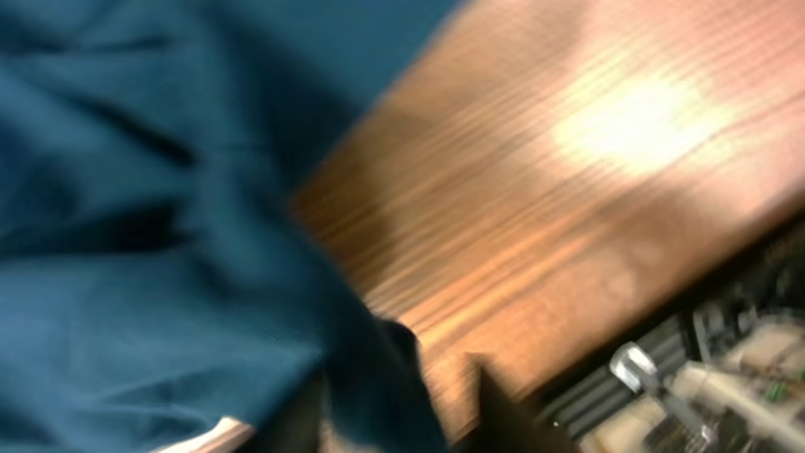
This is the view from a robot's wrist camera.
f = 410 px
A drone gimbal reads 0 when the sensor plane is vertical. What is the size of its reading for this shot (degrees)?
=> 65
